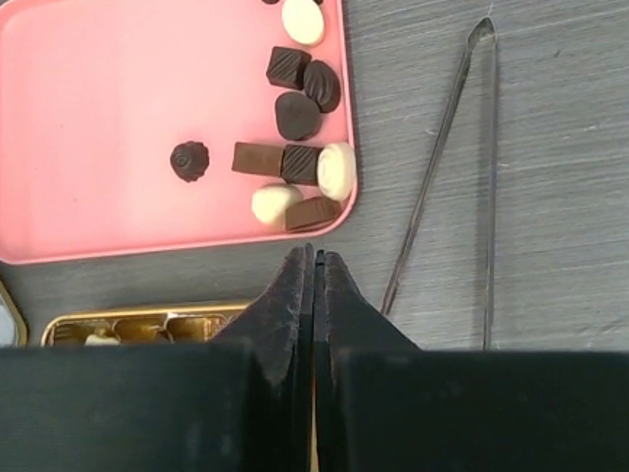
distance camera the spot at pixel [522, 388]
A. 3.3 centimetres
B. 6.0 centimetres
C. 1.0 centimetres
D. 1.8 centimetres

A. 3.3 centimetres

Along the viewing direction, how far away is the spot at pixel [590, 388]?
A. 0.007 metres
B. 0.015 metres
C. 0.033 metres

C. 0.033 metres

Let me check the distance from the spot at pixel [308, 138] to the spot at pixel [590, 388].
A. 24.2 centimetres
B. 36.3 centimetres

B. 36.3 centimetres

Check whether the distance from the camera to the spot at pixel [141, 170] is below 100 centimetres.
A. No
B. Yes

B. Yes

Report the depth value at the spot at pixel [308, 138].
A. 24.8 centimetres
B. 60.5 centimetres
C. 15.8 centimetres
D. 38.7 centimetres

D. 38.7 centimetres

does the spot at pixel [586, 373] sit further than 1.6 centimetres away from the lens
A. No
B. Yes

B. Yes

